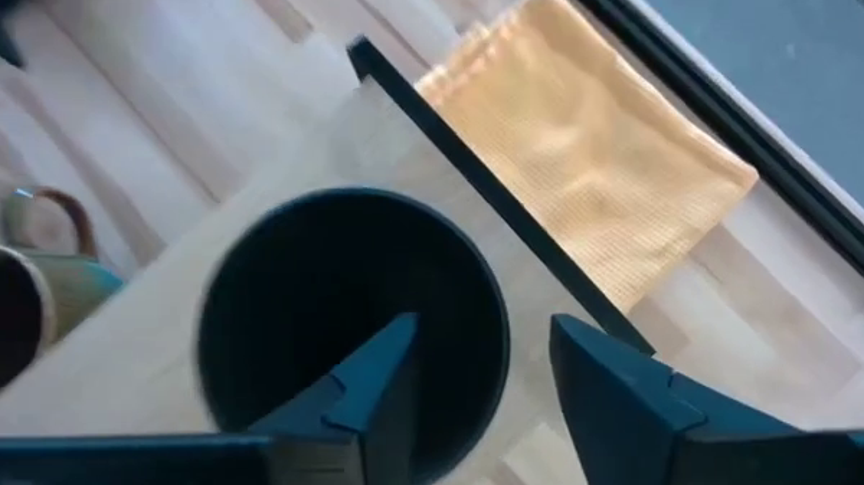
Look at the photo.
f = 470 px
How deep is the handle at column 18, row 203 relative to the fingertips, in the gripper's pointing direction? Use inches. 8.8 inches along the approach axis.
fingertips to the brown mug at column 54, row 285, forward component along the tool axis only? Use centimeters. I'd say 16.2 centimeters.
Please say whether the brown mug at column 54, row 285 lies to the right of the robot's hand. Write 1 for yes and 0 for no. 0
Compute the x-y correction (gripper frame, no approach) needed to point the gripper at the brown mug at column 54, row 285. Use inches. Move 10.1 inches to the left and 2.4 inches down.
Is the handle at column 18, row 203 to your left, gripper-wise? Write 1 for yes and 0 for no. 1
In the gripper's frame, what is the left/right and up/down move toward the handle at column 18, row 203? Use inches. The in-plane displacement from the gripper axis to the handle at column 18, row 203 amounts to 12.6 inches to the left and 0.9 inches down.
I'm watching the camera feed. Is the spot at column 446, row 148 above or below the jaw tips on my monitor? The spot at column 446, row 148 appears above the jaw tips in the camera image.
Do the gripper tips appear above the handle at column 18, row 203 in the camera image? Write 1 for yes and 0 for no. 0.
